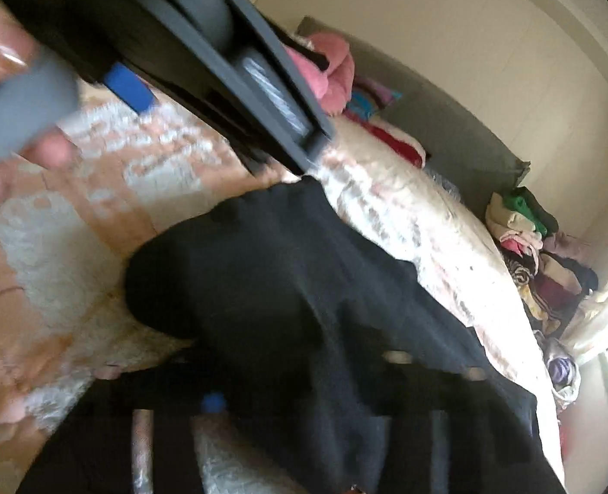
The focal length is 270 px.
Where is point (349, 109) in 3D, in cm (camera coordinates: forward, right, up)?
(148.9, 29.3, 85.3)

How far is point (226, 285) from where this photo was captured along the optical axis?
12.1cm

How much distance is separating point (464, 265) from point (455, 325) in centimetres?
36.3

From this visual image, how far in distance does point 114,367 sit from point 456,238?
0.806 metres

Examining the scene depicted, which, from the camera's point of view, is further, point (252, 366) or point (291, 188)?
point (291, 188)

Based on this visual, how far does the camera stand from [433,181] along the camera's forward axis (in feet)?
4.630

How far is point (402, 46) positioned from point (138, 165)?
2.252 meters

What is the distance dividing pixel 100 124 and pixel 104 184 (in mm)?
116

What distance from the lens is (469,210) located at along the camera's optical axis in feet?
5.212

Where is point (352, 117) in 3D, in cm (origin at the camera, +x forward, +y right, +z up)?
(150.0, 30.7, 79.9)

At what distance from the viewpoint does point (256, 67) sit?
0.058 m

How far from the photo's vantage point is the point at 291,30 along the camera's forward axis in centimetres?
179.5

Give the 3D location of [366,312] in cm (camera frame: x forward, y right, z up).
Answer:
(17.4, 4.2, -4.4)

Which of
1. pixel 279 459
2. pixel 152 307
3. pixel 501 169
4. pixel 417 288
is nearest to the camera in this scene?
pixel 279 459

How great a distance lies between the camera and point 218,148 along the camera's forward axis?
0.269 m

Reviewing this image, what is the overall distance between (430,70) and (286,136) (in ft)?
7.351

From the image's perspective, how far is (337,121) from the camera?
109.9cm

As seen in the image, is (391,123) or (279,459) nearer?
(279,459)

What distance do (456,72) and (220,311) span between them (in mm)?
2318

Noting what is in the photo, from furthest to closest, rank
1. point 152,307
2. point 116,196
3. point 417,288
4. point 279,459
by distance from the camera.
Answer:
point 417,288 → point 116,196 → point 152,307 → point 279,459

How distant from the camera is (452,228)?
2.445ft

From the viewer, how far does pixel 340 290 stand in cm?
17.6

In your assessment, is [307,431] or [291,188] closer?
[307,431]
